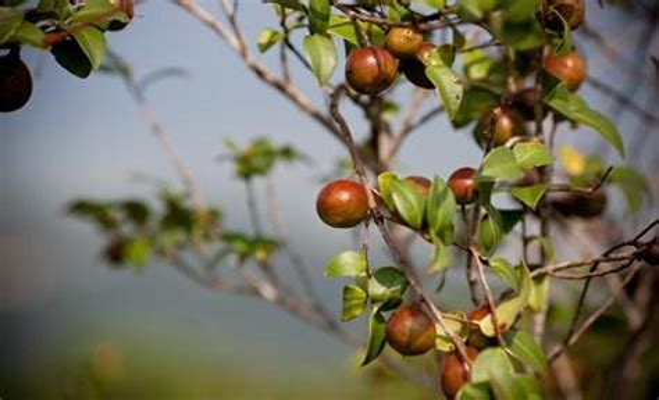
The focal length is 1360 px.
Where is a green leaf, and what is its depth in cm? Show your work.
Pixel: (584, 115)
Endpoints: (549, 92), (623, 145)
Size in pixels = √((623 - 549)² + (145 - 92)²) = 91 px
Actual size ≈ 6.4 cm
Distance from the camera = focal length · actual size / size in pixels = 1360 · 6.4 / 91 = 95.6 cm
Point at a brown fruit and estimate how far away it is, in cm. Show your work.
Pixel: (370, 70)
Endpoints: (346, 72), (396, 68)
Size in pixels = √((396 - 346)² + (72 - 68)²) = 50 px
Actual size ≈ 3.2 cm
Distance from the camera = focal length · actual size / size in pixels = 1360 · 3.2 / 50 = 87.0 cm
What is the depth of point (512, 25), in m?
0.765
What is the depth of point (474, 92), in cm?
109.8
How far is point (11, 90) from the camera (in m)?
0.844
